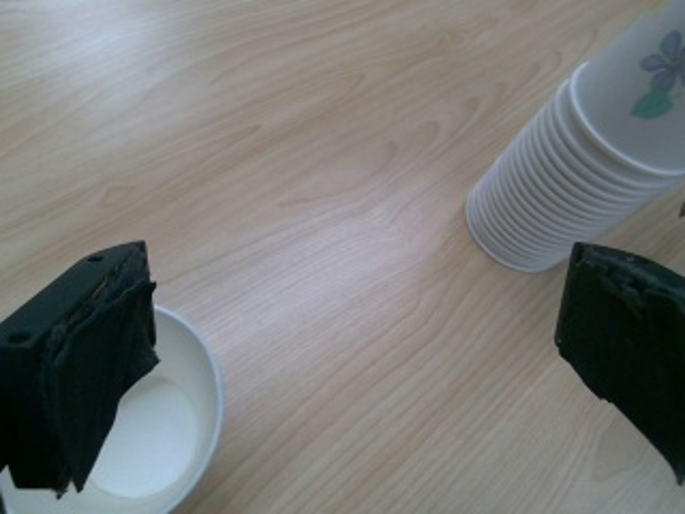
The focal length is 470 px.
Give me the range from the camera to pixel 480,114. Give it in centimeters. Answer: about 36.2 cm
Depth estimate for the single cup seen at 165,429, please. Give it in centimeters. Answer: about 21.0 cm
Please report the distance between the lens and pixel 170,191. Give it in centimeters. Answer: about 26.7 cm
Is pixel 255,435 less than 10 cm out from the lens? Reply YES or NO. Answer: NO
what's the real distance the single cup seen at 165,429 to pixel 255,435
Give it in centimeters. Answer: about 4.2 cm
